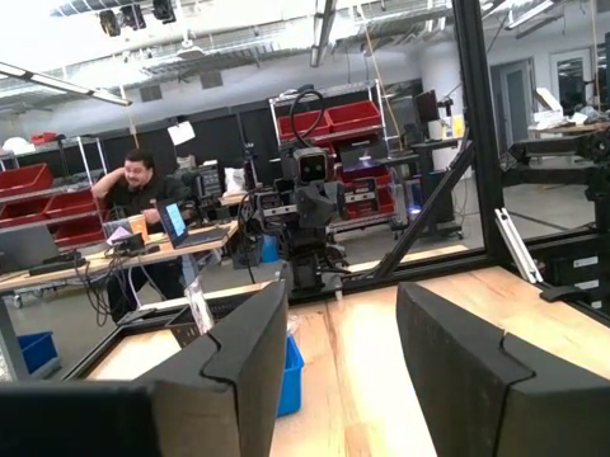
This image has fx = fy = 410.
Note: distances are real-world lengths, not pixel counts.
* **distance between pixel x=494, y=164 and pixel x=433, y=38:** 175.8 in
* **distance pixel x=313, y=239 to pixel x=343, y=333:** 8.1 in
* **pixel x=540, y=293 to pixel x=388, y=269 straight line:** 10.4 in
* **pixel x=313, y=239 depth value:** 29.9 in
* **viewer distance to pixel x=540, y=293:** 24.0 in
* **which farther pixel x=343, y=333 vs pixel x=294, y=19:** pixel x=294, y=19
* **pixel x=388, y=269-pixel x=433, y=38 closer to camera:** pixel x=388, y=269
